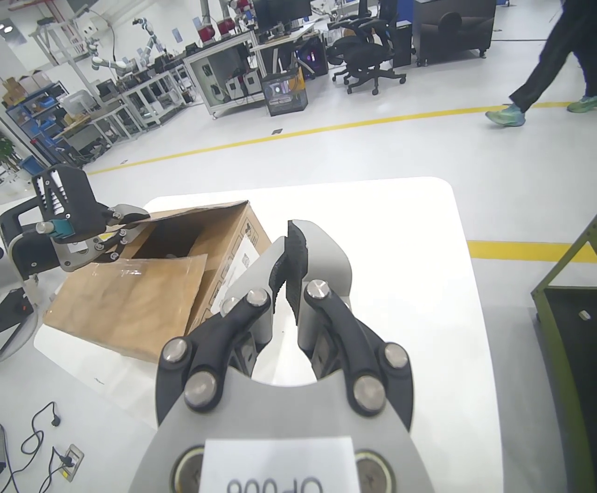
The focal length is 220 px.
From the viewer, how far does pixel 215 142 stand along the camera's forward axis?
2.779 meters

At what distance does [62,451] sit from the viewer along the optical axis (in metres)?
0.879

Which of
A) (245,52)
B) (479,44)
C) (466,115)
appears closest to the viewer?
(466,115)

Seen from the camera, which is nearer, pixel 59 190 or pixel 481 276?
pixel 59 190

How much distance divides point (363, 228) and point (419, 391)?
0.949 feet

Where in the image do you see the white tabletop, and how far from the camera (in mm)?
(396, 224), 446 mm

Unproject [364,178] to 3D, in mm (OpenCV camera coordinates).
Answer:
(517, -407, 1527)

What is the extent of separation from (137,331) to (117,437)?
112.5cm

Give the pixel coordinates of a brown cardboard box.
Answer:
(233, 261)

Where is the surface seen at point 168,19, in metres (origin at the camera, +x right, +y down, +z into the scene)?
(-2.326, -4.228, 4.004)

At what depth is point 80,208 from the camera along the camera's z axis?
19.4cm

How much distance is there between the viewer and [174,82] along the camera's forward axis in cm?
428.8

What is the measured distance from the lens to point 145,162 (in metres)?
3.072

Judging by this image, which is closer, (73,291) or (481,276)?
(73,291)

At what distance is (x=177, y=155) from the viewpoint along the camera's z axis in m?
2.853

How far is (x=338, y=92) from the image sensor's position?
8.997 feet

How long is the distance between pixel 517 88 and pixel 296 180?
7.075 ft

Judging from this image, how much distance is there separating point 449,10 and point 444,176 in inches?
87.82

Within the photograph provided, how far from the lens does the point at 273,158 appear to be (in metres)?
2.094
